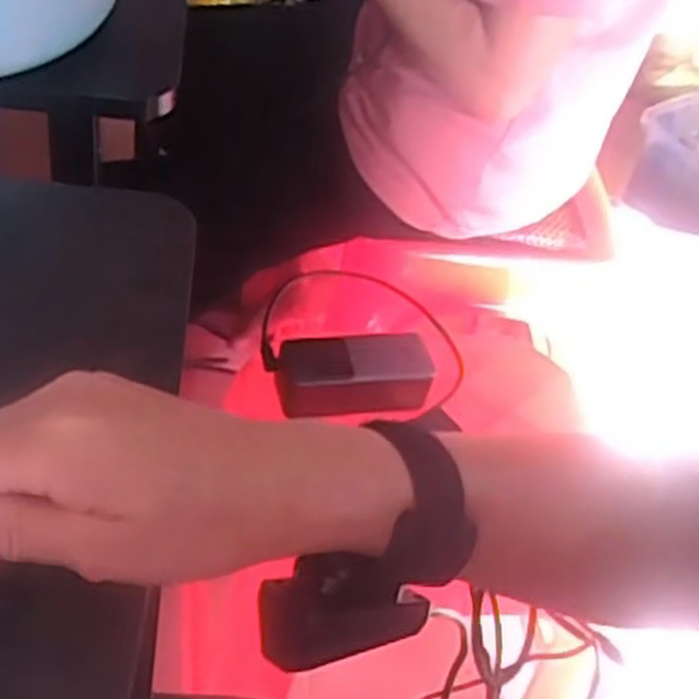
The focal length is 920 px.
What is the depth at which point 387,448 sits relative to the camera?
0.339m

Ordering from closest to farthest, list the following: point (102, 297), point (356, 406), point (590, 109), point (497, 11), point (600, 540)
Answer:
point (600, 540)
point (102, 297)
point (497, 11)
point (356, 406)
point (590, 109)

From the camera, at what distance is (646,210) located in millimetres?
1489

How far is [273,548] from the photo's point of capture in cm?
30.2

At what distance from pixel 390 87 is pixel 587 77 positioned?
177mm

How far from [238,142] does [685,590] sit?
28.33 inches

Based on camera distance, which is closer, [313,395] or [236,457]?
[236,457]

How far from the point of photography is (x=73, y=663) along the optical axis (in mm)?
318

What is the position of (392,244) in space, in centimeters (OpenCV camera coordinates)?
(4.3, -10.8, 96.0)

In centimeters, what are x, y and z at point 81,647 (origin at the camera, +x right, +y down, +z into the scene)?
(-9.7, 10.8, 32.2)

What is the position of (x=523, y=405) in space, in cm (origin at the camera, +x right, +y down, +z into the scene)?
(15.5, 5.1, 84.8)

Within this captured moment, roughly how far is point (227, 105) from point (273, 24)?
19.0 cm

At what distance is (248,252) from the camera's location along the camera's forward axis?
1.016 metres

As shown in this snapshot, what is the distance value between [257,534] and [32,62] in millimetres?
396

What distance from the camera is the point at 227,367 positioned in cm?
139.8

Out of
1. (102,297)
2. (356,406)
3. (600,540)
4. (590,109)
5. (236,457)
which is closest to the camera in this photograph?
(236,457)

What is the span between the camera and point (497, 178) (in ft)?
2.895

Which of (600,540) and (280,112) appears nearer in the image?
(600,540)

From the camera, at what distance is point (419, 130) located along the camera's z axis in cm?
86.4

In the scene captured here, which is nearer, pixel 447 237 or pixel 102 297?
pixel 102 297

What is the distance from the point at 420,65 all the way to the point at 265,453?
2.001 feet

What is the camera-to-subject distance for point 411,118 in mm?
863

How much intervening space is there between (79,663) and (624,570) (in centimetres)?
21.6
